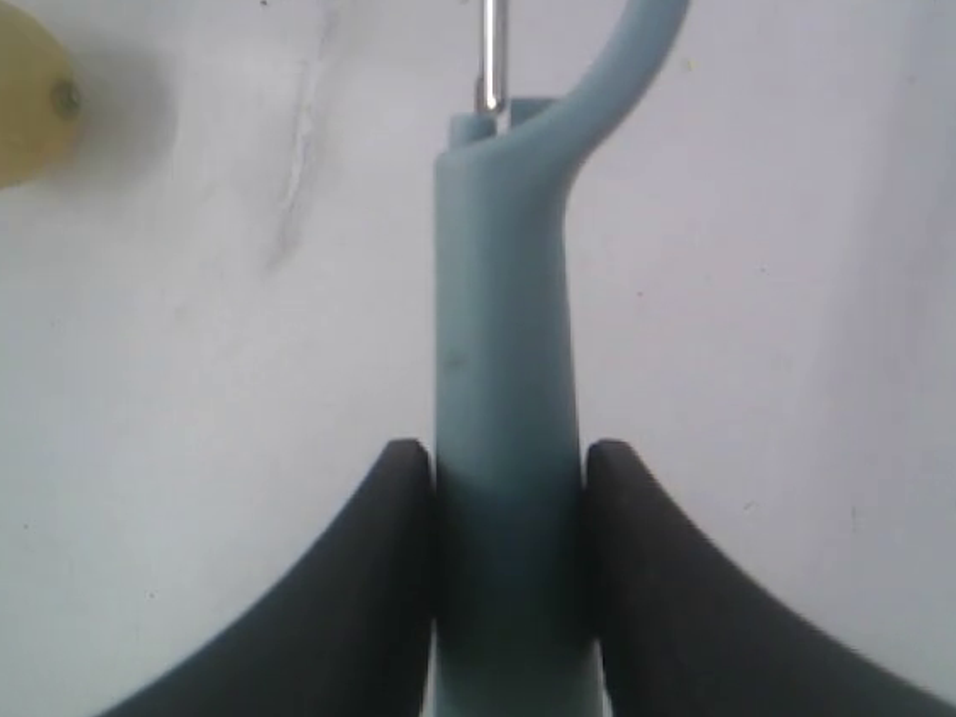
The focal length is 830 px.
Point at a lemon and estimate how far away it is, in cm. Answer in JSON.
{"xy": [5, 87], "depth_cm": 22.3}
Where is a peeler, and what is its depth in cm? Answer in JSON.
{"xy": [503, 327], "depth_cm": 10.9}
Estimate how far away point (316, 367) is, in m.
0.256
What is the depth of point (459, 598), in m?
0.105
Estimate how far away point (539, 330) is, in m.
0.110
